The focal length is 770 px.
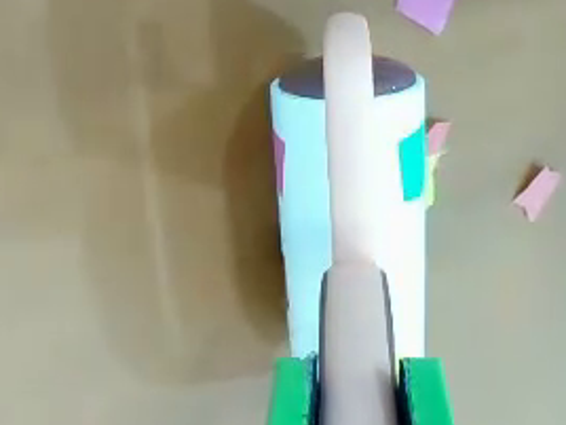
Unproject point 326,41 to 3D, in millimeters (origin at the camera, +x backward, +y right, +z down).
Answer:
(-180, 10, -41)

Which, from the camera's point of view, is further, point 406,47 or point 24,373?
point 406,47

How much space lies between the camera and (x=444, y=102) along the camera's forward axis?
0.293 metres

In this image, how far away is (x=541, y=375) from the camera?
414mm

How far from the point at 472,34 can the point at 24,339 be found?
20.1 cm

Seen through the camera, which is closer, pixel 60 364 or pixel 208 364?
pixel 60 364

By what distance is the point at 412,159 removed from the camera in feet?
0.623

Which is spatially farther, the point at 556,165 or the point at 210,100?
the point at 556,165

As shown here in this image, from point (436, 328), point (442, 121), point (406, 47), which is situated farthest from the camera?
point (436, 328)

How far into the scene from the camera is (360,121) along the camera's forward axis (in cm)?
16.7

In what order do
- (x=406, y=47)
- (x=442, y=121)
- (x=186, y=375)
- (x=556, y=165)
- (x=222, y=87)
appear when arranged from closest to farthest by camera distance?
1. (x=222, y=87)
2. (x=186, y=375)
3. (x=406, y=47)
4. (x=442, y=121)
5. (x=556, y=165)

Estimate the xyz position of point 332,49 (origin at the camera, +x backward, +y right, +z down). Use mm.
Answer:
(-177, 11, -38)

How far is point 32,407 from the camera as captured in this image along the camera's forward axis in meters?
0.216

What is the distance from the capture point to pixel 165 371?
0.801ft

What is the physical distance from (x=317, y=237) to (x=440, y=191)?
0.409 ft

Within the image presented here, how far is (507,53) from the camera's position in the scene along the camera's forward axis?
0.312 meters

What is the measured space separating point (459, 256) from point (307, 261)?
14.5cm

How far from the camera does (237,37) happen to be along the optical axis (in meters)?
0.226

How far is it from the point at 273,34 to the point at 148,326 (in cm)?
9.8

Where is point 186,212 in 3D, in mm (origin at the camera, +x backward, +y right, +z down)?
(-233, -29, 0)

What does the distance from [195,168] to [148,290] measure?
0.131 feet

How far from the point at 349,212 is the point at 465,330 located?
205 millimetres

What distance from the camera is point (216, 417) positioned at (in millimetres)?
264
